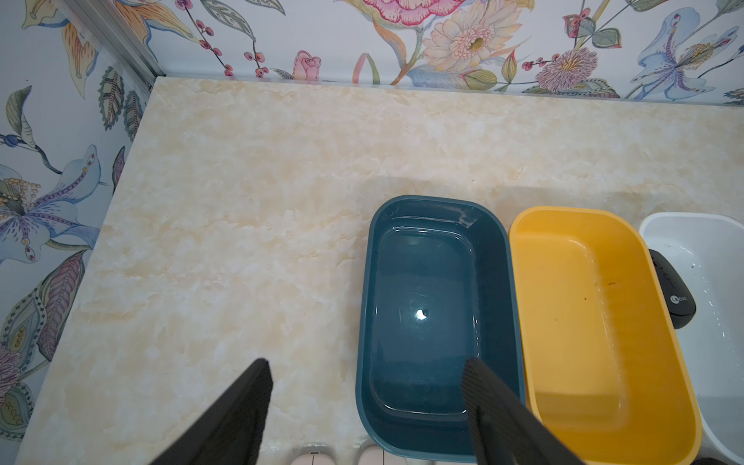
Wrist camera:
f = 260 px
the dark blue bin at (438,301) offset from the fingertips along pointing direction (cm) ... 19.8
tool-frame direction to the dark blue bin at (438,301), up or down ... down
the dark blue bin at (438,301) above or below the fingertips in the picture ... above
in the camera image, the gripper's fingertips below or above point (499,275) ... below
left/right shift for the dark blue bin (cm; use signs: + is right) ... +8.9
